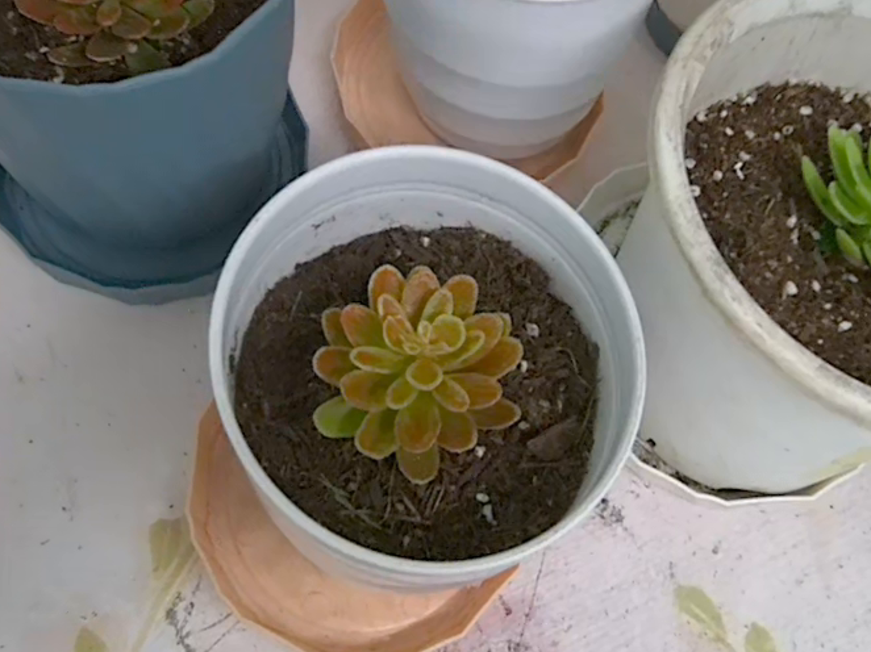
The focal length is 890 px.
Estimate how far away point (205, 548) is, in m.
0.33
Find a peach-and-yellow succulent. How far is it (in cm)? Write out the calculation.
Pixel: (419, 358)
Edges: (353, 303), (473, 446)
Size in the image = √((473 − 353)² + (446 − 303)²) = 187 px
Physical size ≈ 5.4 cm
Depth = focal length × physical size / size in the image = 890 × 5.4 / 187 = 25.7 cm
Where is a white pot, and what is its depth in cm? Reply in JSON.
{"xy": [751, 418], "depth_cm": 30.5}
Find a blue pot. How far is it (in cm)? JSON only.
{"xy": [146, 166], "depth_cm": 30.9}
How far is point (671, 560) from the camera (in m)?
0.37
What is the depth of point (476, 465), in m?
0.28
